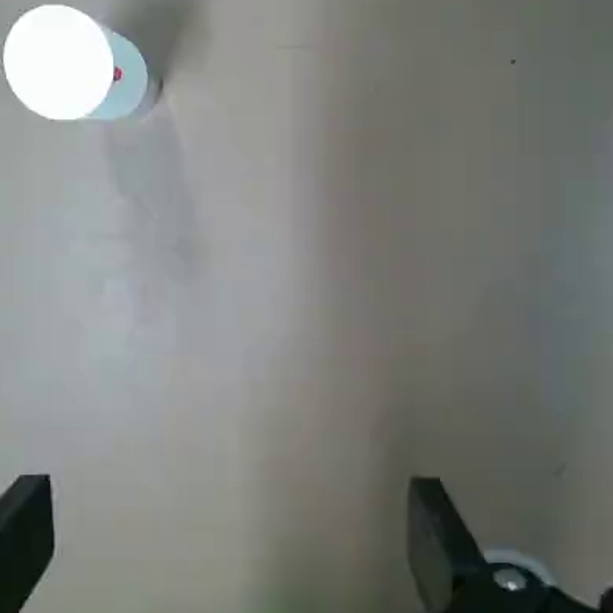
depth of the oil pot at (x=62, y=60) ... 33 centimeters
the oil pot side relative to gripper (left/right) ... left
gripper-frame up/down to the oil pot ... up by 15 centimeters
